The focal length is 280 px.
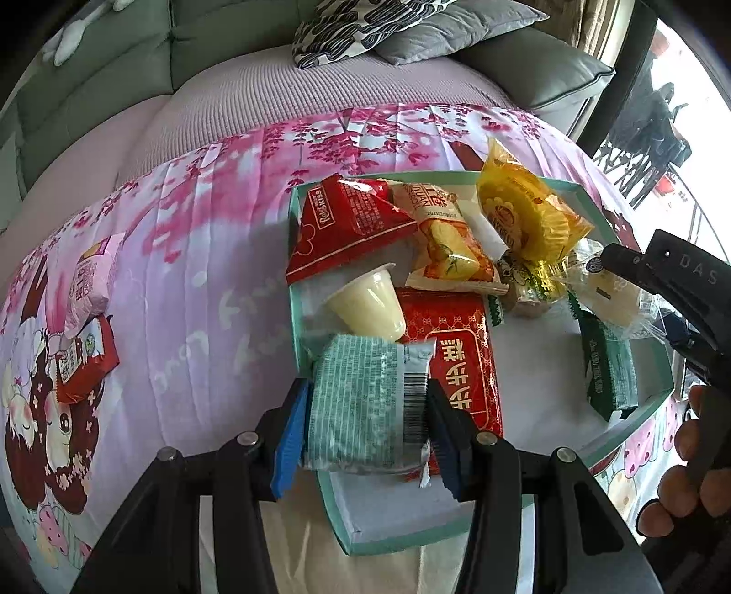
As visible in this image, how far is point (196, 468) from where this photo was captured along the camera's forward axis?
64mm

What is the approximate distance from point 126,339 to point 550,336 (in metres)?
0.327

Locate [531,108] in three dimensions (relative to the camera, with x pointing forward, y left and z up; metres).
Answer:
(0.351, -0.316, 0.388)

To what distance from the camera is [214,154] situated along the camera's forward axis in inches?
10.06

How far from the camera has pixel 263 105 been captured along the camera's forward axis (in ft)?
0.984

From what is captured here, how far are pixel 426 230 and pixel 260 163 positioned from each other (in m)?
0.195

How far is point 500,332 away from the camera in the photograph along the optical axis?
6.81 inches

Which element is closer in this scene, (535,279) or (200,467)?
(200,467)

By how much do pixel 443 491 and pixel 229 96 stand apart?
0.555m

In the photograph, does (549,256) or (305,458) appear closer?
(305,458)

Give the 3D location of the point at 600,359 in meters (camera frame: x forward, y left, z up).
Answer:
(0.143, -0.166, -0.032)

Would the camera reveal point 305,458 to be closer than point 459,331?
Yes

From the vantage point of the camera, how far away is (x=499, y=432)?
0.137 metres

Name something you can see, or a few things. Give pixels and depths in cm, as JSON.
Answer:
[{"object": "teal tray", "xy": [295, 293], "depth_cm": 15.3}, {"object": "pink cartoon-print cloth", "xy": [219, 256], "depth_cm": 19.4}, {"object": "seemingly pale green striped packet", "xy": [361, 407], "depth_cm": 10.1}]

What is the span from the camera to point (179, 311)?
175mm

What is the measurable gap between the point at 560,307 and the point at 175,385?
0.288 m

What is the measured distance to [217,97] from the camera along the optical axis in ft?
1.031

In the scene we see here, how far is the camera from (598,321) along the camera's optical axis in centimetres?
15.0
